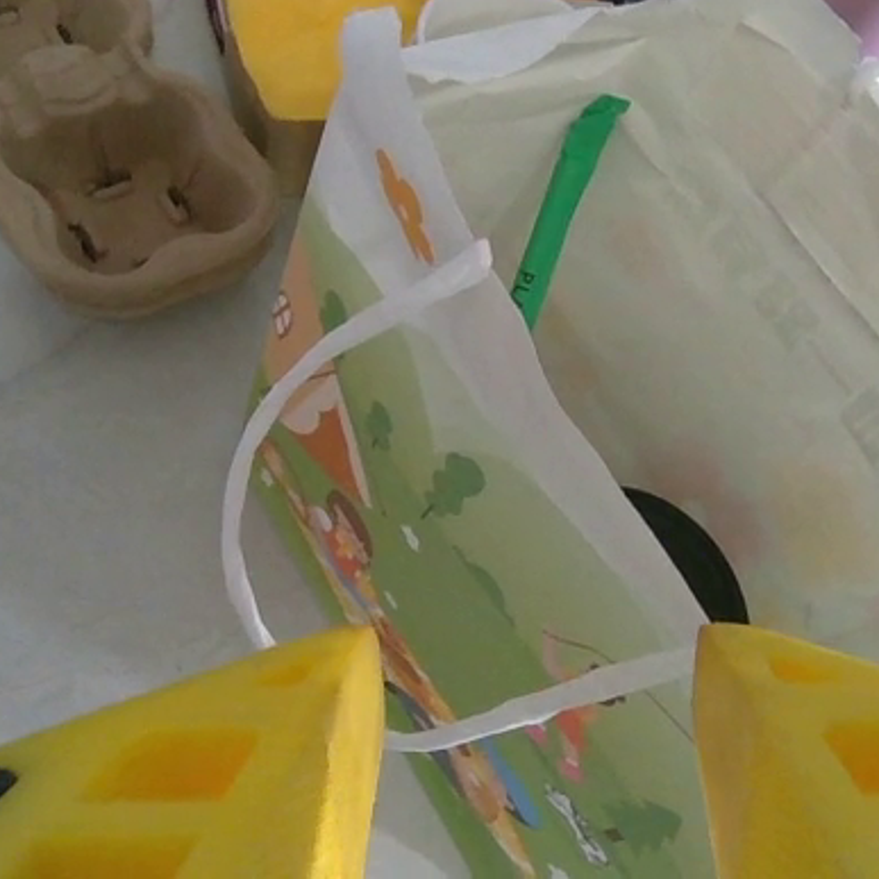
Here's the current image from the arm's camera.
> In this picture, the bag located at <432, 448> is left of the gripper or right?
left
> my fingertips and the carrier located at <55, 107>: how far apart, in cm? A rough figure will do. Leave out the unit.
36
> What is the projected distance from the fingertips to the bag located at <432, 448> along the approach direction, in cm? A rough figure will do. Leave out the unit.
12
> Check whether the green stick located at <555, 207> sits less than 10 cm away from the jaw tips. Write 1 for yes and 0 for no.
0
